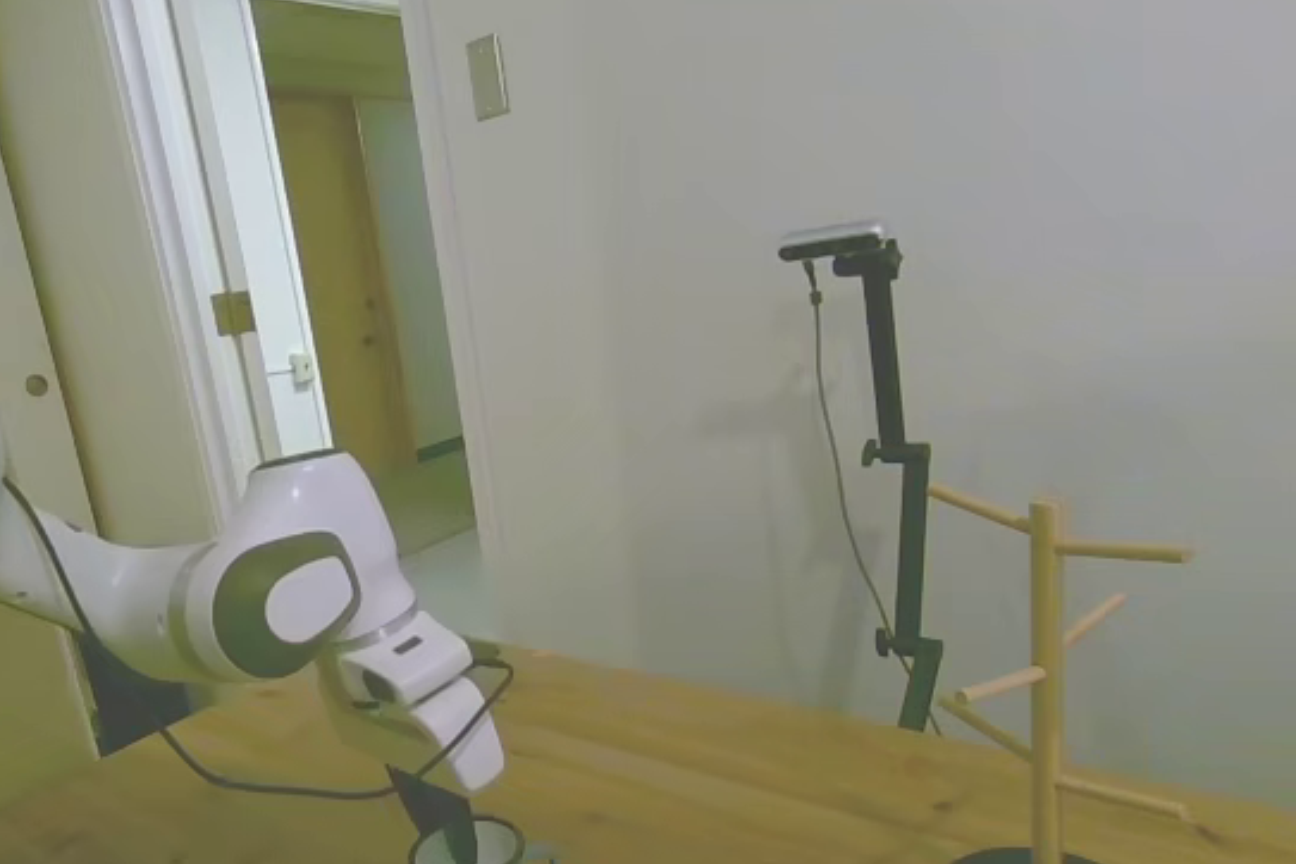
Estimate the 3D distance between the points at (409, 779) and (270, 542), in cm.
25.3
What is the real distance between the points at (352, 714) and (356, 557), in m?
0.17
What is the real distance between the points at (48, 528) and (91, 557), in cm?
3.6
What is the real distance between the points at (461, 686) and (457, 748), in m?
0.04
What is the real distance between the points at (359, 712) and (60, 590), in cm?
24.6
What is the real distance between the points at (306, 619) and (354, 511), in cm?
9.1
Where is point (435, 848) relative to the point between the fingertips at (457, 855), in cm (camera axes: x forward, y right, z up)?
0.3, -1.8, 0.5
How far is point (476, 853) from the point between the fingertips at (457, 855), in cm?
2.2
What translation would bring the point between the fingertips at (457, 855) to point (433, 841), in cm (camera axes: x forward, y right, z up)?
0.1, -2.0, 1.1
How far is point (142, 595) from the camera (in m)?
0.62
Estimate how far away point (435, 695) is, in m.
0.65
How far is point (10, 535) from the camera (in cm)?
56.5
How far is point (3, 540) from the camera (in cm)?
55.8
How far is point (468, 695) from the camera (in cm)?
65.6
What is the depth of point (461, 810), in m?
0.73
